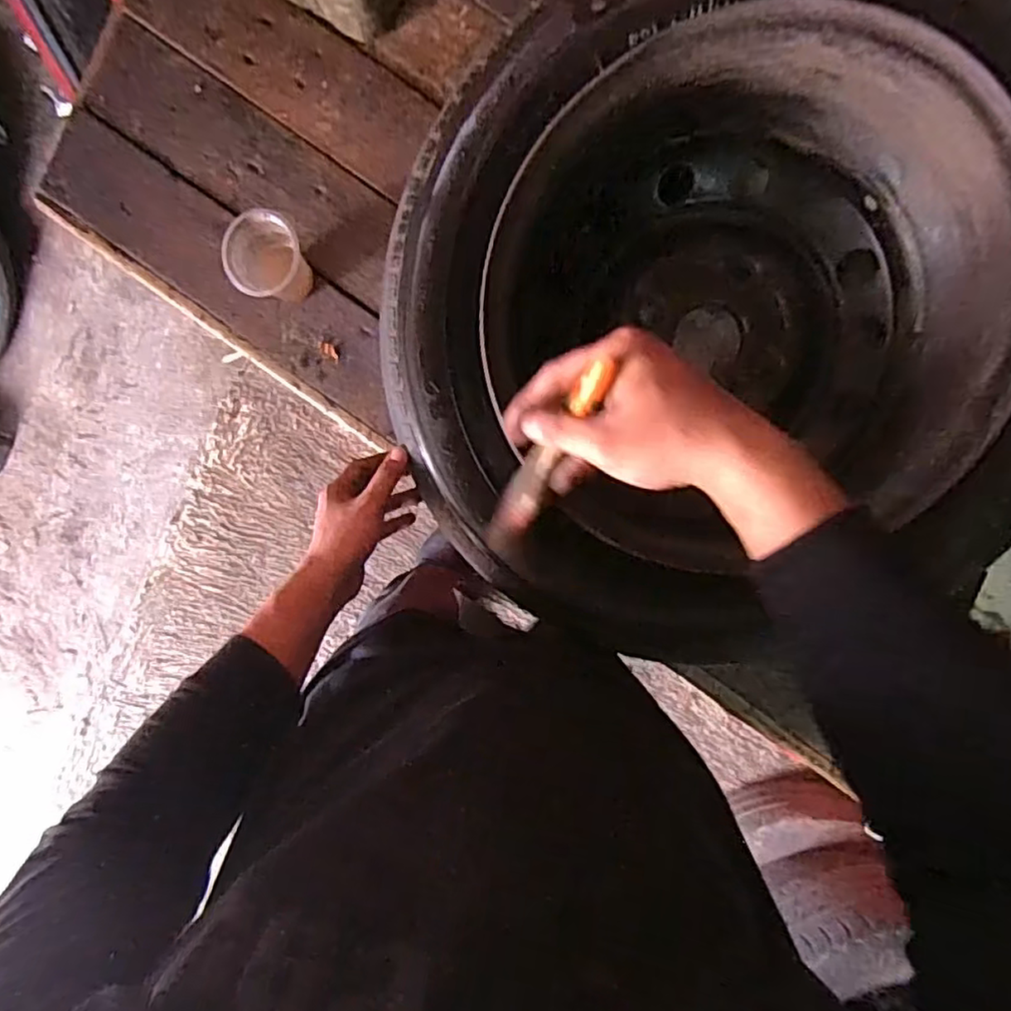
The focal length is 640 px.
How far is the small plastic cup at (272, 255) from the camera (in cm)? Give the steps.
Endpoints: (265, 209), (265, 299)
Physical size ≈ 8.6 cm
Apparent size = 299 - 209 = 90 px
Depth = focal length · physical size / apparent size = 640 · 8.6 / 90 = 61.2 cm
